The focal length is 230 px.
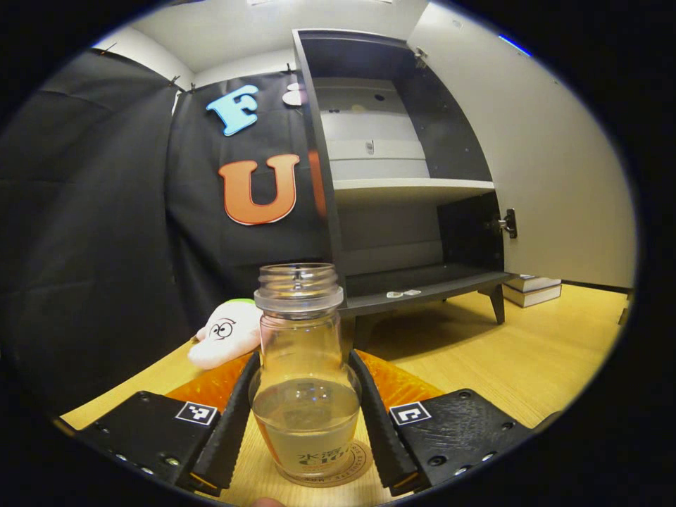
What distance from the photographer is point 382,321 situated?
1.711 ft

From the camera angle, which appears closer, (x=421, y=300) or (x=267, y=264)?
(x=421, y=300)

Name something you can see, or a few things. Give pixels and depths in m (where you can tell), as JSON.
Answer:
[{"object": "open dark cabinet", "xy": [404, 183], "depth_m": 0.314}, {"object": "clear glass bottle", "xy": [305, 380]}, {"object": "round cork coaster", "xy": [360, 459]}, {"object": "white plush toy", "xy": [228, 331], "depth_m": 0.347}, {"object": "wooden table", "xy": [531, 359]}]

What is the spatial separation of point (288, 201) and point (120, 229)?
580mm

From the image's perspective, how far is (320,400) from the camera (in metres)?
0.08

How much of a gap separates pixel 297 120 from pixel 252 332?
874mm

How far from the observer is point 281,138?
0.74 metres

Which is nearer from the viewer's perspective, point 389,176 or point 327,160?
point 327,160

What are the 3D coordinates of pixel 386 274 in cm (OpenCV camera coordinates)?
(11.6, 5.6, 52.7)

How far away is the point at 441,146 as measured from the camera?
1.666 feet

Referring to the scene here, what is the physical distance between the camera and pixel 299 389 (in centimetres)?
8.4

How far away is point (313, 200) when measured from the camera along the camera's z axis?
0.73 metres

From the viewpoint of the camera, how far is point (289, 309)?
0.290 feet

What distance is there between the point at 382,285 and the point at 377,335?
0.13 metres

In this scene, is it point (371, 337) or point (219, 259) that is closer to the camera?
point (371, 337)

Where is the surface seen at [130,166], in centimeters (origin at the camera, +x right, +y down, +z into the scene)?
(-69.8, -35.4, 46.6)

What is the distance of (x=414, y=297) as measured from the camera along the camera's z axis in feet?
1.06

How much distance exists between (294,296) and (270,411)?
0.07 metres
